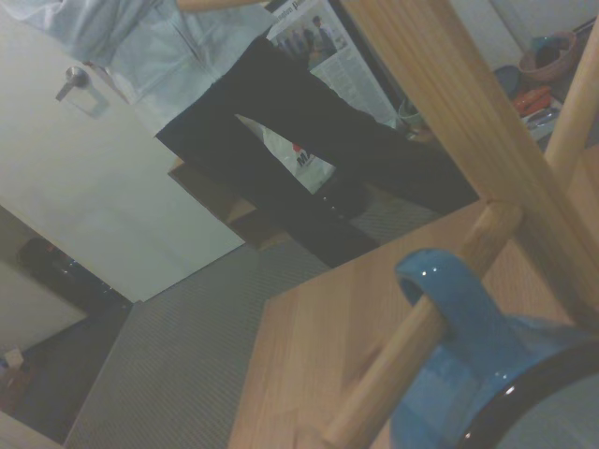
Question: From where the camera sits, does the peg at (412,346) lie nearer than pixel (234,311)? Reply YES or NO.
Answer: YES

Question: what is distance of the tilted post at (449,104) to the camera
Tell me briefly.
Answer: 0.14 meters.

Question: What is the direct line distance between the tilted post at (449,104) and the peg at (412,346)? Answer in a sentence.
Answer: The distance is about 0.06 meters.

Question: So how far is pixel (387,171) from pixel (52,318)? Tell me briefly.
Answer: Looks like 2.68 meters.

Question: Range to pixel (52,318)? Tell me briefly.
Answer: Looks like 3.46 meters.

Question: If you measured from the camera, would pixel (107,28) or pixel (539,53) be closer? Answer in a sentence.
Answer: Pixel (107,28) is closer to the camera.

Question: Could you estimate how far pixel (387,171) is from the camera? Tell me briefly.
Answer: Roughly 1.50 meters.

Question: What's the camera's distance to pixel (124,289)? Tell me briefly.
Answer: About 3.08 meters.

